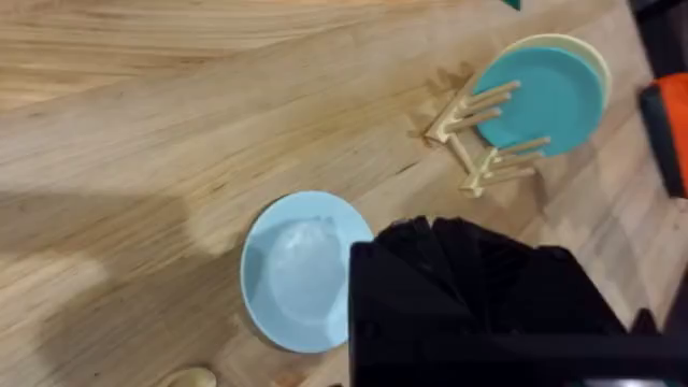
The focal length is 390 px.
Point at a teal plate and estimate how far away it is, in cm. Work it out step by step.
Pixel: (553, 109)
Endpoints: (539, 47), (539, 137)
Size in pixels = 137 - 47 = 90 px
Physical size ≈ 8.7 cm
Depth = focal length · physical size / size in pixels = 390 · 8.7 / 90 = 37.7 cm
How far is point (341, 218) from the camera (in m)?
0.306
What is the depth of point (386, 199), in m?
0.344
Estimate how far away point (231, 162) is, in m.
0.270
